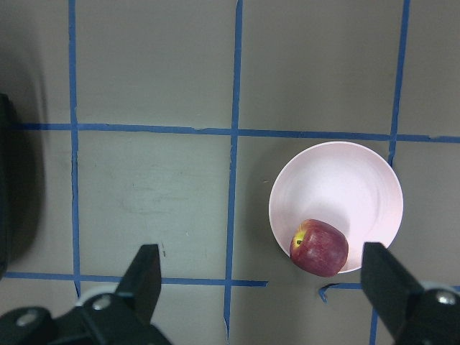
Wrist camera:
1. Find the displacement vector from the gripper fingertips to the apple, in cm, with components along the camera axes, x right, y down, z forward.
(9.9, 6.6, 28.9)
